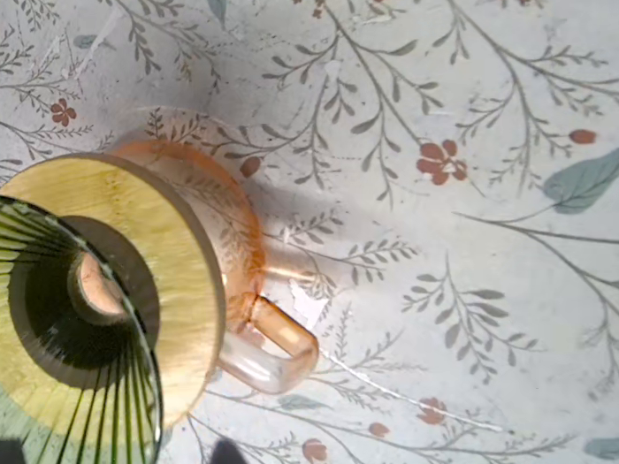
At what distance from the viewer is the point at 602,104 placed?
10.67 inches

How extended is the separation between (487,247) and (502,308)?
0.082ft

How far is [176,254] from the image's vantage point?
0.643 feet

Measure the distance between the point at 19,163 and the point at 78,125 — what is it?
4.3 centimetres

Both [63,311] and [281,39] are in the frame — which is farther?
[281,39]

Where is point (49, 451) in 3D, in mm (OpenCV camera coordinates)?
(-86, 69, 194)

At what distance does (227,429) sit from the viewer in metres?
0.323

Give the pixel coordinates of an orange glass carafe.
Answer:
[271,342]

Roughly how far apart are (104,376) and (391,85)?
0.164 metres

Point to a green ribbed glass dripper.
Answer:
(20, 370)

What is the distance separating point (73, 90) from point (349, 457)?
215 millimetres

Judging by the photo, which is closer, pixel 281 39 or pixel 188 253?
pixel 188 253

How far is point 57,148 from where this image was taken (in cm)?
29.4

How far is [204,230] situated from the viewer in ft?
0.669

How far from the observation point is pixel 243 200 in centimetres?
28.0

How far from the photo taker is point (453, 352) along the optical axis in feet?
0.989

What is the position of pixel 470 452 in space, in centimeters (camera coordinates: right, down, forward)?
(6.3, 8.7, 31.2)

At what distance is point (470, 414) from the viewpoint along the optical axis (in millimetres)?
308

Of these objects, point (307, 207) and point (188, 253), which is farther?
point (307, 207)
